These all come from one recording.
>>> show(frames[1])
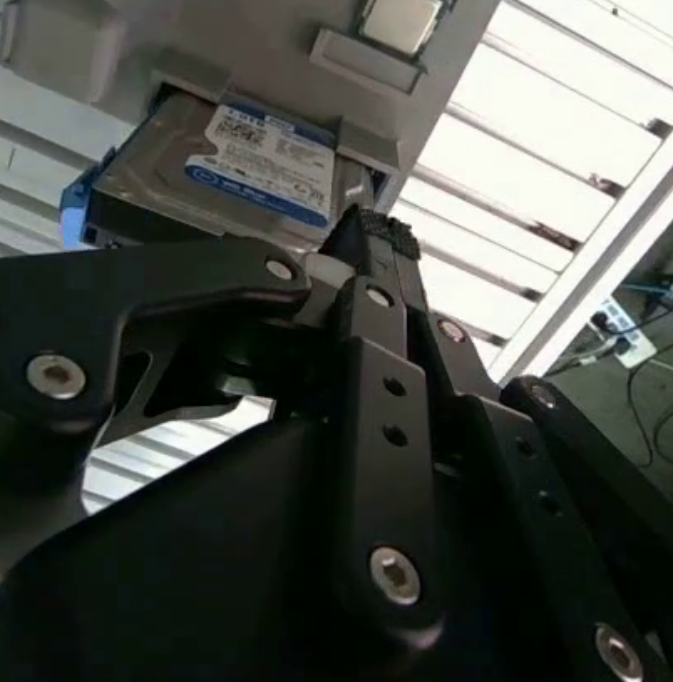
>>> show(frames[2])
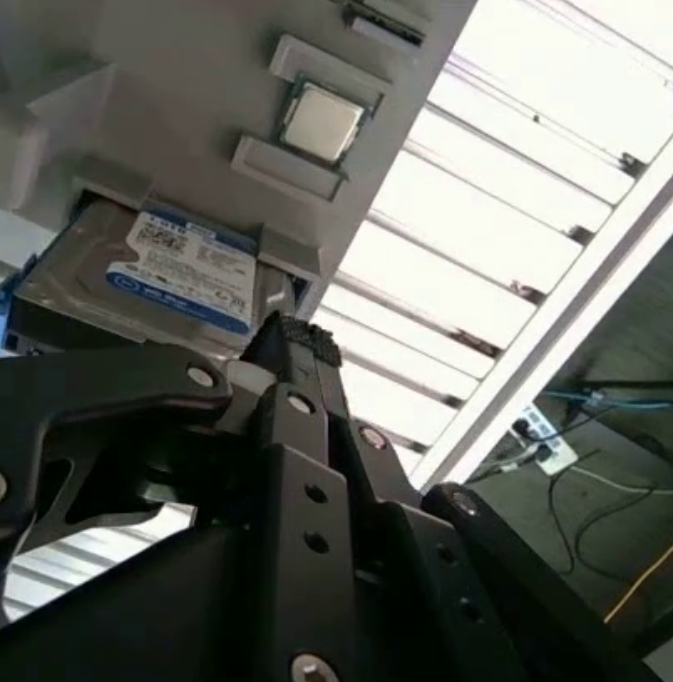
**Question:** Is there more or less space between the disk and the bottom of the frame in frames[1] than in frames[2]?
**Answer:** more

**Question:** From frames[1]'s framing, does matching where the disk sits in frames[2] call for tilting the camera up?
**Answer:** yes

